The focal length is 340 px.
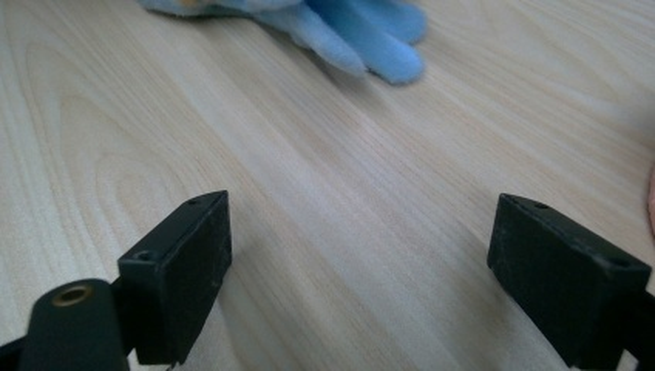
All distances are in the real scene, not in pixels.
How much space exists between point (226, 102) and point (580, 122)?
0.138 metres

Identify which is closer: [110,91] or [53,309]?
[53,309]

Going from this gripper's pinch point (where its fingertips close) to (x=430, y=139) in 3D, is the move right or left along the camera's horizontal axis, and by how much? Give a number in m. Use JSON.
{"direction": "right", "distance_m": 0.029}

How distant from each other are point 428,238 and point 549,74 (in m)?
0.095

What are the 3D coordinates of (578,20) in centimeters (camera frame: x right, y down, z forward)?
(11.8, -7.7, 15.7)

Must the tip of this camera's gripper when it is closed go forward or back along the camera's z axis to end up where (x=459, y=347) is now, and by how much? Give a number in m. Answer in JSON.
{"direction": "back", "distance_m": 0.022}

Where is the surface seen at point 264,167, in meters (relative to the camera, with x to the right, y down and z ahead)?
(-0.022, -0.006, 0.119)

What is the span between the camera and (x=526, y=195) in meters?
0.113

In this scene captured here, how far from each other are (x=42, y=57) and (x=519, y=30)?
21.5 cm

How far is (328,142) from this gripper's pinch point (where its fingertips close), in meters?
0.026

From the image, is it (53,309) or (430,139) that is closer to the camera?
(53,309)

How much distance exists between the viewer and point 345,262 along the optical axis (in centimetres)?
10.2

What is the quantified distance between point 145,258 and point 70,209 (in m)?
0.076

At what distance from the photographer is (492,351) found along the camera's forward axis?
0.295 ft

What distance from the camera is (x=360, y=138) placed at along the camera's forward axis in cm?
12.4

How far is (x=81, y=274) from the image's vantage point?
0.101m

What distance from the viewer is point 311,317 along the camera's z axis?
95 millimetres

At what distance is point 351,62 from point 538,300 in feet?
0.325

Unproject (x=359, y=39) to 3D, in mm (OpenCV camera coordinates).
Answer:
(13, -61, 139)

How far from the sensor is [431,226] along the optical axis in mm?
108

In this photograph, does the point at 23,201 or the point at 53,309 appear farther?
the point at 23,201

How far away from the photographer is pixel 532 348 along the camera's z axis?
0.090 metres

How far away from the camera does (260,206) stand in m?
0.111

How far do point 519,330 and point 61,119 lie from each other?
0.572 feet

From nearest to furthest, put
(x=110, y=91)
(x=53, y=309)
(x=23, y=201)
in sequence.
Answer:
(x=53, y=309)
(x=23, y=201)
(x=110, y=91)

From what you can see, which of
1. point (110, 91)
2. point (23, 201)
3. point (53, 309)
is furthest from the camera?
point (110, 91)

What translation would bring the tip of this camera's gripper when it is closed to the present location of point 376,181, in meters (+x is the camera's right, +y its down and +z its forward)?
(0.008, -0.008, 0.003)
